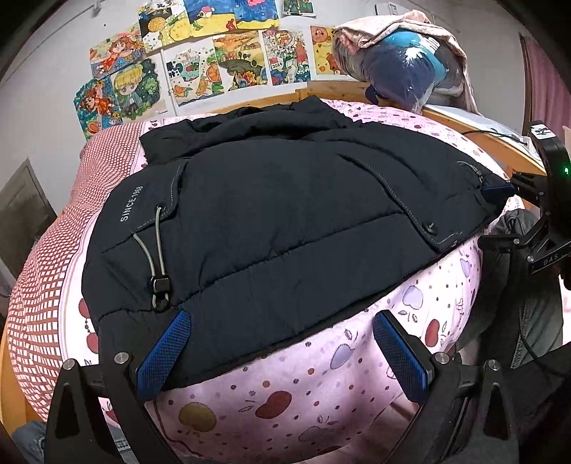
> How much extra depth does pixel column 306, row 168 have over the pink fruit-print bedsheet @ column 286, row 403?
Depth difference is 6.3 centimetres.
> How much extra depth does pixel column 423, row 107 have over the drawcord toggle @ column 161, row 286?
Depth difference is 38.9 centimetres.
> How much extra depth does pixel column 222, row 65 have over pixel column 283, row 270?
Depth difference is 71.3 centimetres.
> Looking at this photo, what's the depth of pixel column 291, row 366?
Estimated at 10.2 centimetres.
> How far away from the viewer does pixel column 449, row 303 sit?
I'd estimate 13.3 centimetres.
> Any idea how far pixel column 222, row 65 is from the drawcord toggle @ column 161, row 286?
About 124.2 centimetres.
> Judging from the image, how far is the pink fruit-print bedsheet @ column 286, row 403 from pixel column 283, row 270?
I get 7.5 centimetres.
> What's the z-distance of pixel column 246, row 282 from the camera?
That's 11.7 centimetres.
